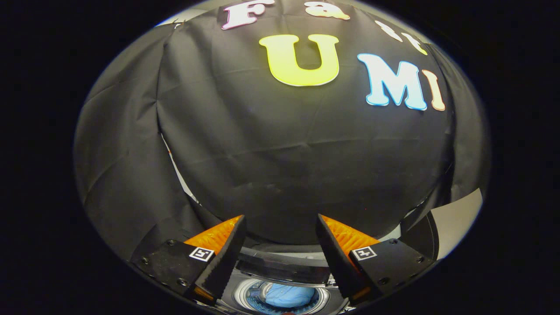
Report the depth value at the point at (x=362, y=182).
It's 62.7 centimeters away.
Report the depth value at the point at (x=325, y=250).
It's 9.5 centimeters away.
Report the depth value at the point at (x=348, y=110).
It's 49.9 centimeters away.
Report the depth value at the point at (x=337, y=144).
It's 56.7 centimeters away.
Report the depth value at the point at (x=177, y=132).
It's 44.6 centimeters away.
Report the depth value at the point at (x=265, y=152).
It's 57.5 centimeters away.
